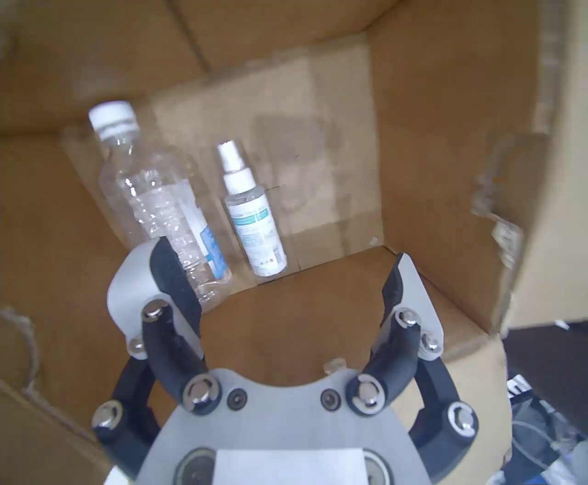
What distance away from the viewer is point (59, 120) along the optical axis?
5.89 inches

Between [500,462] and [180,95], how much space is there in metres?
0.418

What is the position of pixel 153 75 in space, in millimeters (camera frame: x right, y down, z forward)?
(-91, -116, 141)

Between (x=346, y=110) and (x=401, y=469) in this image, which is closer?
(x=401, y=469)

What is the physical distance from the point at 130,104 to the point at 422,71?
22.7 cm

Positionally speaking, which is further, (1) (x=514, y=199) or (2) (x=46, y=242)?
(2) (x=46, y=242)

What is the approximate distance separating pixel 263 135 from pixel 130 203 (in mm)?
130

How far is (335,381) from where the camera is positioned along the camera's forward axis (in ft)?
0.199

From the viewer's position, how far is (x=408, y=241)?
0.225 metres

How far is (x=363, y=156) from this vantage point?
0.230 metres

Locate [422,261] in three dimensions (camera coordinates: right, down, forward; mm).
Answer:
(132, 16, 211)

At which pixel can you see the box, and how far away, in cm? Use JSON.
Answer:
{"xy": [460, 137], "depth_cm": 13.3}

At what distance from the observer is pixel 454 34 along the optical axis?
11.1 cm

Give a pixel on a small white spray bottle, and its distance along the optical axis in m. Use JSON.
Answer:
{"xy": [249, 216], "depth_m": 0.197}

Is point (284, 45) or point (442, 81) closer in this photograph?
point (442, 81)

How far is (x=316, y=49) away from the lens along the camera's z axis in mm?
183

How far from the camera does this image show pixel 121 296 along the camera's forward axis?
82mm

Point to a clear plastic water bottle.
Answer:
(151,198)

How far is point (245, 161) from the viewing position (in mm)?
217

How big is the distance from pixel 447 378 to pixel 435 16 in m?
0.193
